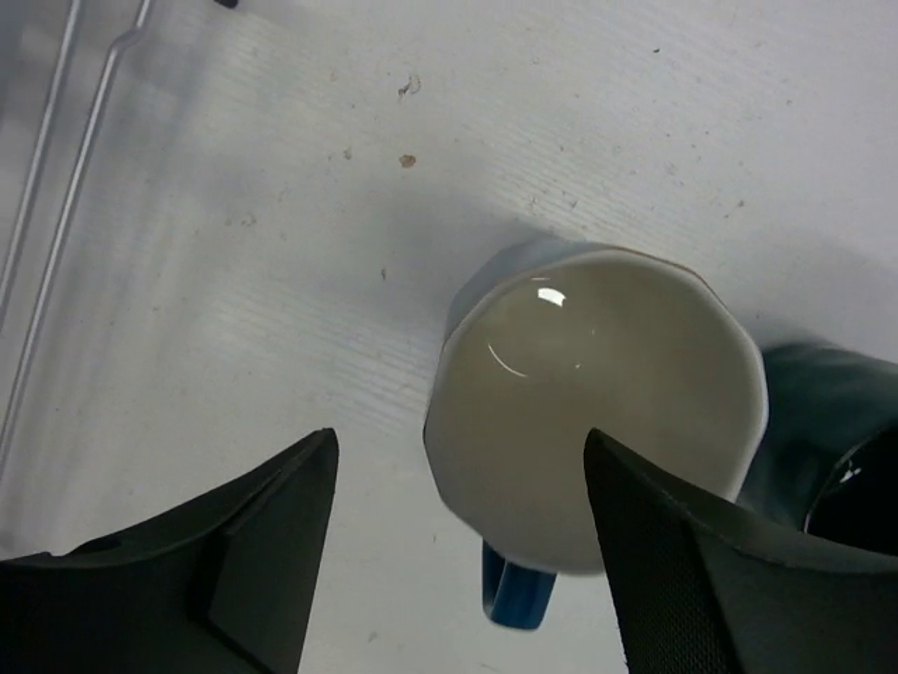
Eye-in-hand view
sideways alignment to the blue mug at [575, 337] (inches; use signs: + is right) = 2
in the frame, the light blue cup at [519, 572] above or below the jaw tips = below
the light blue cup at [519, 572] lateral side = right
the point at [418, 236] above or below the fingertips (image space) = above
